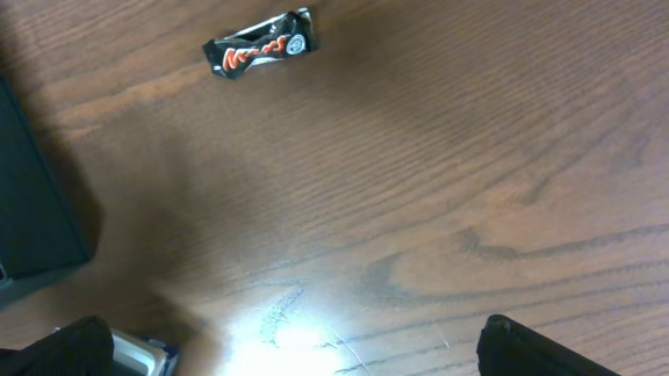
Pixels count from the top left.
Operator: Longest side of the dark packet — how long, in m?
Robot: 0.080
Operator: Please work out how wide the dark packet is. Report lengths in m.
Robot: 0.028
Operator: Estimate depth: the dark packet. Report lengths in m.
Robot: 0.268
